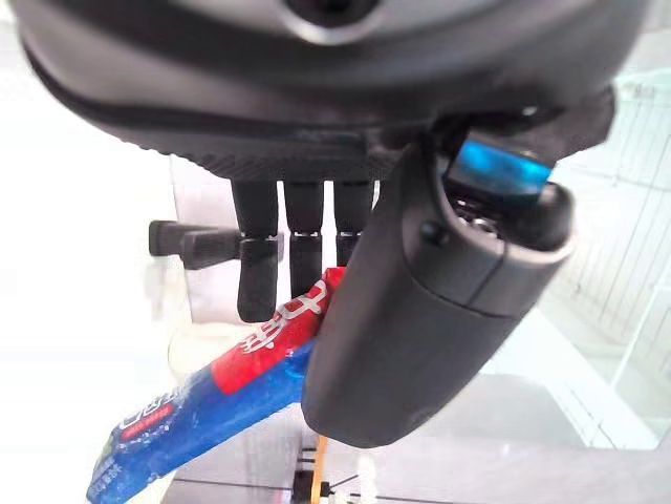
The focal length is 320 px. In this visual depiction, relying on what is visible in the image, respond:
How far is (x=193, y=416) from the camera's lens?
93 mm

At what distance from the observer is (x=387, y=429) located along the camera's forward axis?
0.245 feet

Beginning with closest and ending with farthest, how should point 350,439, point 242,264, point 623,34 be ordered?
point 623,34 < point 350,439 < point 242,264

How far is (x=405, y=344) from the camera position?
6.1cm

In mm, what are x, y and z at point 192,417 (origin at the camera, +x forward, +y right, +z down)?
(93, -43, 46)

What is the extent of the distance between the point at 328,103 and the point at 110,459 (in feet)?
0.36

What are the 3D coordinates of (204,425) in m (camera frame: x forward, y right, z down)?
(0.092, -0.039, 0.048)

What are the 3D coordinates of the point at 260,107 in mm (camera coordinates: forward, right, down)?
(54, -13, -26)

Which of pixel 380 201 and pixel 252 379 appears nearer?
pixel 380 201

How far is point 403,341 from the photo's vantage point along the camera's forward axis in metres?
0.06

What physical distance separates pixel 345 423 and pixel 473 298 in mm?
45

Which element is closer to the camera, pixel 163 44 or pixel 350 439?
pixel 163 44

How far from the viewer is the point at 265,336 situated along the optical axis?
0.325ft

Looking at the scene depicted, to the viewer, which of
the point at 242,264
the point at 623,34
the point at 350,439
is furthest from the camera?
the point at 242,264

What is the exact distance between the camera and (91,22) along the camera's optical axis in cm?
4.5

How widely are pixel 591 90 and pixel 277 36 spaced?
49 millimetres

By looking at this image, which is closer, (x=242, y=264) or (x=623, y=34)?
(x=623, y=34)

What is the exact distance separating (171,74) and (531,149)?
5.9 cm

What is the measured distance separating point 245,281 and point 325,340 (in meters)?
0.09

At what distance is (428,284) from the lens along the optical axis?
5.4 centimetres

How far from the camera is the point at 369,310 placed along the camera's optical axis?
2.44 inches

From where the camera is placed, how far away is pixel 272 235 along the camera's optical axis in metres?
0.15
